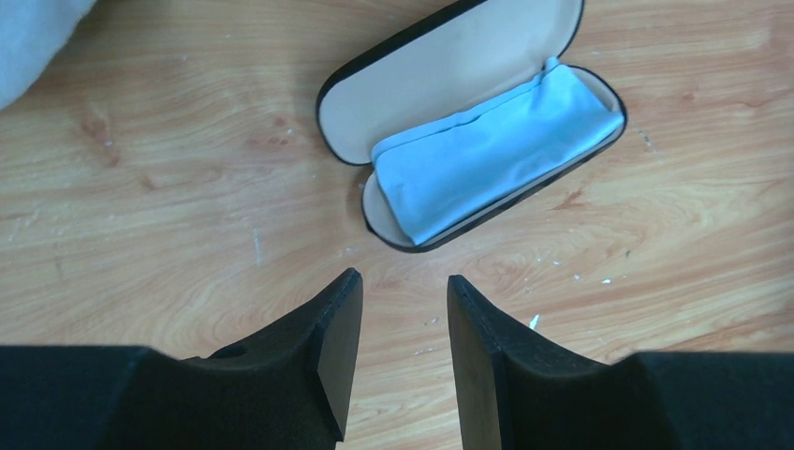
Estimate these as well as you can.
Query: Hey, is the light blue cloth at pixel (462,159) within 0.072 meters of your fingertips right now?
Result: nope
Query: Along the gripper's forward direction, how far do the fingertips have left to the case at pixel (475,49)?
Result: ~15.1 centimeters
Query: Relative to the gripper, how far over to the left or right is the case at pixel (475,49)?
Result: right 3.9 centimeters
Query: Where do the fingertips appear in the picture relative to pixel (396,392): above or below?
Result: above
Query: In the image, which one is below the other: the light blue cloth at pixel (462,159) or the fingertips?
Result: the fingertips
